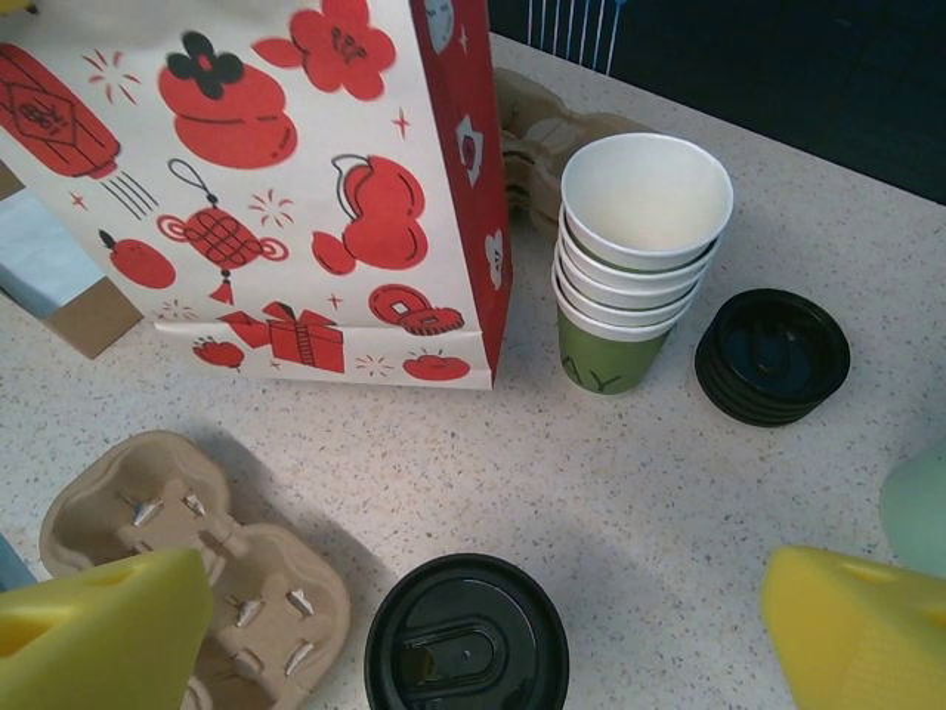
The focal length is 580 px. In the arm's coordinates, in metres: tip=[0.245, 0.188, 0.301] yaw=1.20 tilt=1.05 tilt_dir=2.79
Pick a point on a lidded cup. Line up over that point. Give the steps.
Lidded cup: at (467, 638)
Spot straight below the gripper: (500, 678)
Offset right in the image ≈ -0.013 m
Offset up in the image ≈ 0.015 m
Image right, in the arm's axes = (cos(yaw), sin(yaw)) = (cos(1.20), sin(1.20)) = (0.362, 0.932)
Image up, in the arm's axes = (-sin(yaw), cos(yaw)) = (-0.932, 0.362)
Move = offset right * image right + offset up * image up = -0.013 * (0.362, 0.932) + 0.015 * (-0.932, 0.362) = (-0.019, -0.007) m
Goal = tip + move = (0.245, 0.188) + (-0.019, -0.007) = (0.226, 0.181) m
Distance to move = sqrt((-0.019)^2 + (-0.007)^2) = 0.02025 m
Lined up before moving (within 0.02 m)? 0.02025 >= 0.02, so no
